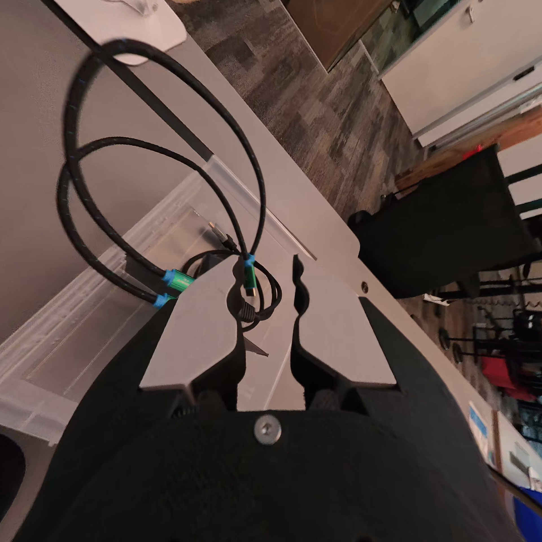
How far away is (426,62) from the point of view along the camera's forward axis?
2.718 m

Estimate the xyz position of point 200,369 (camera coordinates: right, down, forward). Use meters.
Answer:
(-0.021, 0.029, 0.066)

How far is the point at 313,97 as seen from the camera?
6.332ft

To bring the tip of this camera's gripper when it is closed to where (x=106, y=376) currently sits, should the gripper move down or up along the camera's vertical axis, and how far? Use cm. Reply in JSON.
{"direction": "down", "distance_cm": 3.7}

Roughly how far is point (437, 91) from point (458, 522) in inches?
166.28

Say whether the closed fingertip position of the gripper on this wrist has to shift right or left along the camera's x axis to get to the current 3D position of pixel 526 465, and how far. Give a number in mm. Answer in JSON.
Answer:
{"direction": "right", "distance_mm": 1384}

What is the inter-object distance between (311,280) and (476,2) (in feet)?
13.152

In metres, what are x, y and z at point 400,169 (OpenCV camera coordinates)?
(1.617, -1.261, 2.834)

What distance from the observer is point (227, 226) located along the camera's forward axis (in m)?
0.372

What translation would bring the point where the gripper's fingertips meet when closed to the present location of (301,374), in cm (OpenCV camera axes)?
(1.1, 4.1, -7.1)

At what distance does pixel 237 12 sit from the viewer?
5.114 feet

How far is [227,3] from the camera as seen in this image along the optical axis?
59.52 inches

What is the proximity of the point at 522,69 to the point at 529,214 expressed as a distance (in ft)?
8.187

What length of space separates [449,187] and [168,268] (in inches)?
27.50

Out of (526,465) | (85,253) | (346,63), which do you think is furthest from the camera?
(346,63)

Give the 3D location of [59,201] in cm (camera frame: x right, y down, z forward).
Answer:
(-16.2, -5.3, 17.4)

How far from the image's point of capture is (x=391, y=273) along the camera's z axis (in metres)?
0.842

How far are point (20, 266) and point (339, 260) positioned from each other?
1.712 ft

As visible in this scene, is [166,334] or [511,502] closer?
[166,334]

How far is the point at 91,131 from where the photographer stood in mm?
281

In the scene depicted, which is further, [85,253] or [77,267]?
[77,267]

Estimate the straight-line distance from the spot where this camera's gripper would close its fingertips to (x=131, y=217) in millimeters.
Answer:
238

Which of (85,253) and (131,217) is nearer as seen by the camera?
(85,253)

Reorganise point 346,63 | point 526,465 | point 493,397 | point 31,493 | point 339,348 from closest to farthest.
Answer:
point 339,348, point 31,493, point 526,465, point 346,63, point 493,397

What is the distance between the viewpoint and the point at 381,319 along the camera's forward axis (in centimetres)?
8.3

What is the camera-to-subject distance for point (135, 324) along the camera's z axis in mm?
272

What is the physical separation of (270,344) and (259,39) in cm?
222.7
